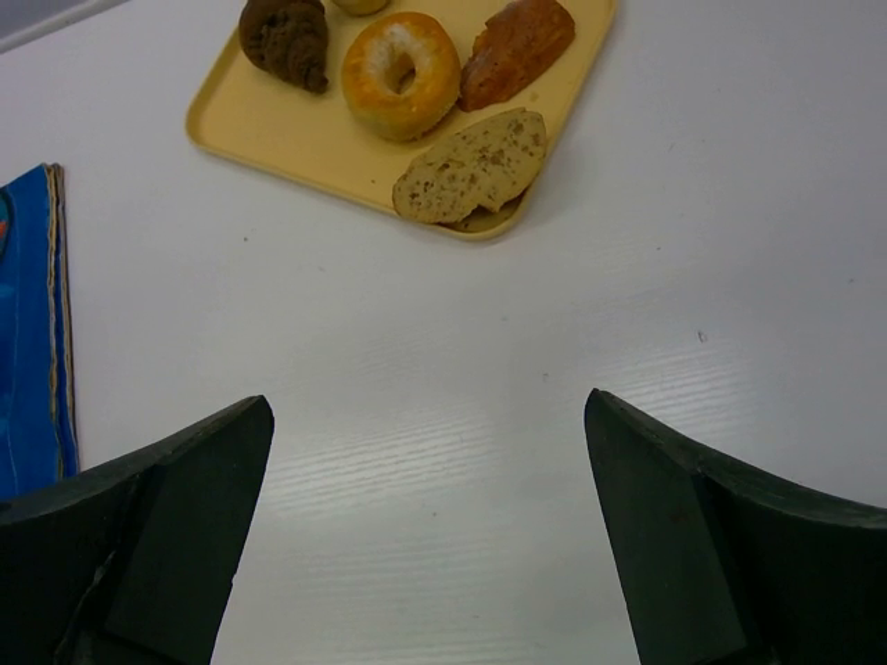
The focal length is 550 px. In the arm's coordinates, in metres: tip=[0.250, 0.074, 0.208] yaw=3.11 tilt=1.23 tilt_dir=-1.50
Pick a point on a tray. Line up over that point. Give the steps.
Tray: pixel (279, 132)
Where the gripper would land: (530, 470)
Offset right in the image ≈ -0.182 m
Offset up in the image ≈ 0.268 m
Image right, in the arm's axes = (cos(yaw), sin(yaw)) = (cos(3.11), sin(3.11)) = (-1.000, 0.032)
Image up, in the arm's axes = (-sin(yaw), cos(yaw)) = (-0.032, -1.000)
Move = offset right × image right + offset up × image up = -0.182 × (-1.000, 0.032) + 0.268 × (-0.032, -1.000) = (0.173, -0.274) m
Goal = tip + move = (0.250, 0.074) + (0.173, -0.274) = (0.423, -0.200) m
Distance to move = √(0.173² + (-0.274)²) = 0.324 m
Lined up before the move (within 0.02 m)? 0.324 ≥ 0.02, so no
